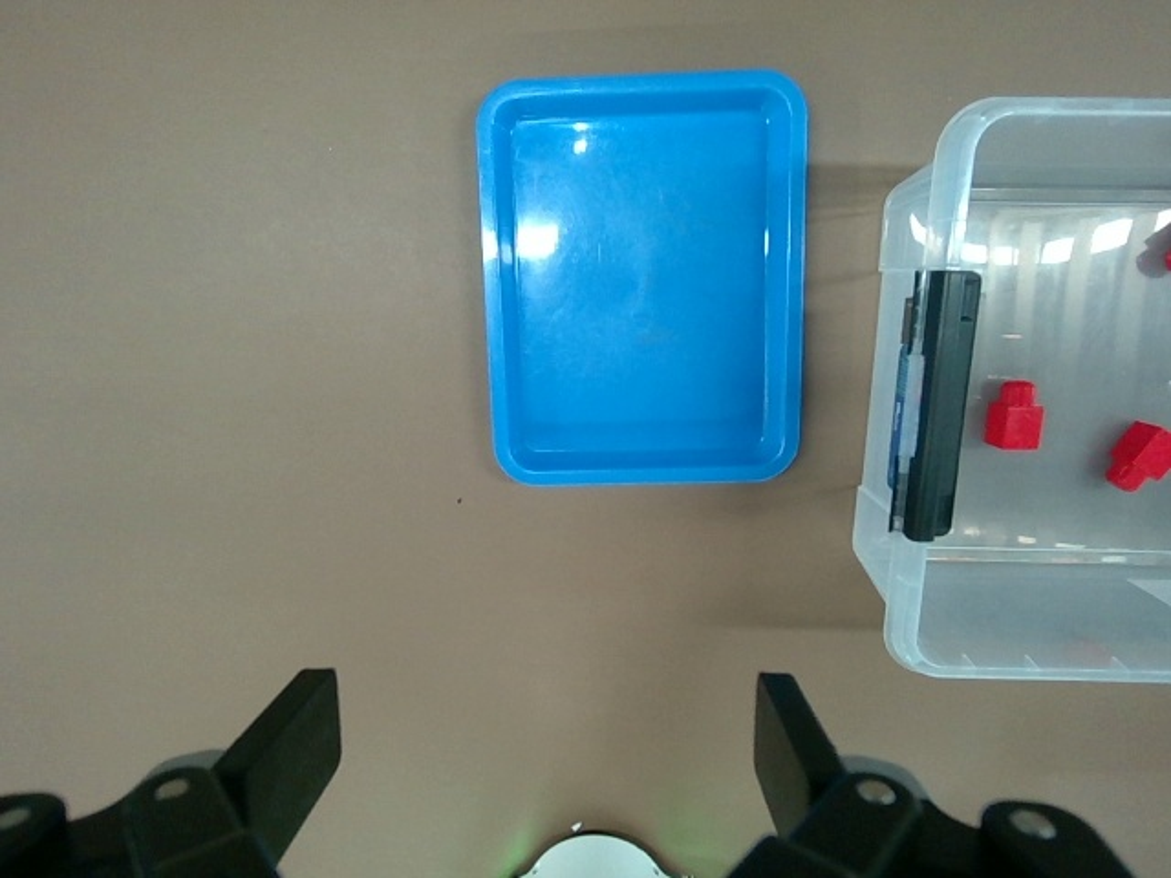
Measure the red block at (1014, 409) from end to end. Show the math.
True span ≈ 5.8 cm
Edges: (1014, 381), (1014, 449)
Apparent span = 449 − 381 = 68 px
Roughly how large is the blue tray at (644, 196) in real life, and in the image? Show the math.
True span ≈ 33.3 cm
Edges: (640, 75), (653, 482)
Apparent span = √((653 − 640)² + (482 − 75)²) = 407 px
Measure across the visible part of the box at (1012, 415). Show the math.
True span ≈ 37.7 cm
Edges: (1012, 99), (1012, 677)
Apparent span = 677 − 99 = 578 px
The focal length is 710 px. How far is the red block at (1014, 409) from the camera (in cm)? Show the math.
Distance = focal length × true span / apparent span = 710 × 5.8 / 68 = 60.6 cm
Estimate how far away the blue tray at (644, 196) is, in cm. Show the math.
Distance = focal length × true span / apparent span = 710 × 33.3 / 407 = 58.1 cm
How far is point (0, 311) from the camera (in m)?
0.637
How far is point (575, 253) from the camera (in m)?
0.612
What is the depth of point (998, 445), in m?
0.604
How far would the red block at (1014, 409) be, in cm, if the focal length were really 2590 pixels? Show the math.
Distance = focal length × true span / apparent span = 2590 × 5.8 / 68 = 220.9 cm
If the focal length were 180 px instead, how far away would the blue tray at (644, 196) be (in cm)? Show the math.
Distance = focal length × true span / apparent span = 180 × 33.3 / 407 = 14.7 cm
